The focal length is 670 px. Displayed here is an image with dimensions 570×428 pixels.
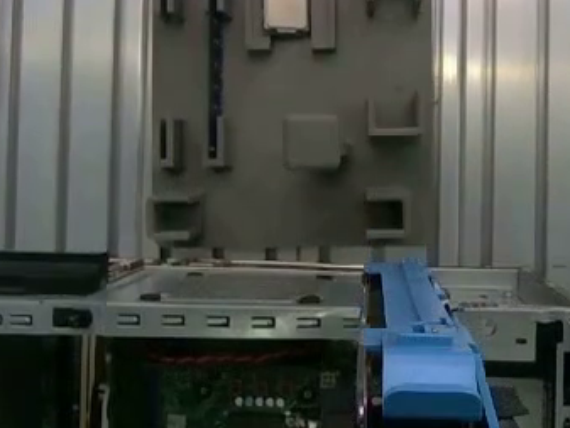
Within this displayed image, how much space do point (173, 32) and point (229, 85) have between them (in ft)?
0.19

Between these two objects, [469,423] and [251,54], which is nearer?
[469,423]

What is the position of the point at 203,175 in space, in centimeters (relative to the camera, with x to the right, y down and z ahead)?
(-5.8, -2.9, 50.4)

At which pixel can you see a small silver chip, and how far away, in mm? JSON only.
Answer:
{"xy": [285, 7], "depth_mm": 482}

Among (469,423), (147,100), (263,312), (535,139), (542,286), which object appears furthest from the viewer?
(147,100)

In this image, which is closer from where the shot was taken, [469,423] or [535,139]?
[469,423]

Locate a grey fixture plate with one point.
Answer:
[290, 171]

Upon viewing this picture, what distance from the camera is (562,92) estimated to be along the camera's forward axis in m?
0.47

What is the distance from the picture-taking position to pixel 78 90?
20.72 inches

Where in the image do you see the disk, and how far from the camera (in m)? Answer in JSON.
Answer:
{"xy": [428, 396], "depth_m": 0.123}

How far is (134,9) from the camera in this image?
51.7 cm

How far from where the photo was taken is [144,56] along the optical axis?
51.7 centimetres

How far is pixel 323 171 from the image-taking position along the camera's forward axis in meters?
0.49

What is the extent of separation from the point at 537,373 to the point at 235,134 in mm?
273

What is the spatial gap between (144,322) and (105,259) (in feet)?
0.20

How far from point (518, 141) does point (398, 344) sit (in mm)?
377

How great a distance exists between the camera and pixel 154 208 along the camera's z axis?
0.48 metres

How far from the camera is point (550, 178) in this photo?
47.8cm

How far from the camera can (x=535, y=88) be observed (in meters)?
0.48

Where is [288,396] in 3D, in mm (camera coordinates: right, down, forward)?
(4, 129, 492)
